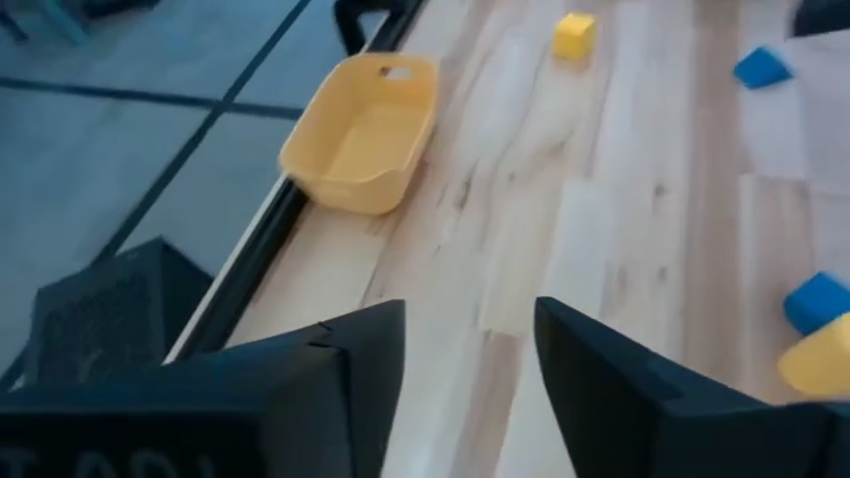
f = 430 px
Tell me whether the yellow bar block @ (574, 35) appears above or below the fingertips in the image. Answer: In the image, the yellow bar block @ (574, 35) is above the fingertips.
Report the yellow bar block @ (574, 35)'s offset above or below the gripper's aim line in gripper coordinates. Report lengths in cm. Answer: In the gripper's frame, the vertical correction needed to align with the yellow bar block @ (574, 35) is 10.6 cm up.
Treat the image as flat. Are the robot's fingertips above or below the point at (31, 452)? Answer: The robot's fingertips appear above the point at (31, 452) in the image.
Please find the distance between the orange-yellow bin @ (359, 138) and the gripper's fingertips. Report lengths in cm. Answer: The distance separating the orange-yellow bin from the fingertips is 36.1 cm.
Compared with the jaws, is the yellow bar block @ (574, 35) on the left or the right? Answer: Relative to the end effector, the yellow bar block @ (574, 35) falls on the right.
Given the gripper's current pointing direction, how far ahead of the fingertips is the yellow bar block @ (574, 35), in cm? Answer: Moving straight along its axis, the tool tip reaches the level of the yellow bar block @ (574, 35) after 37.8 cm.
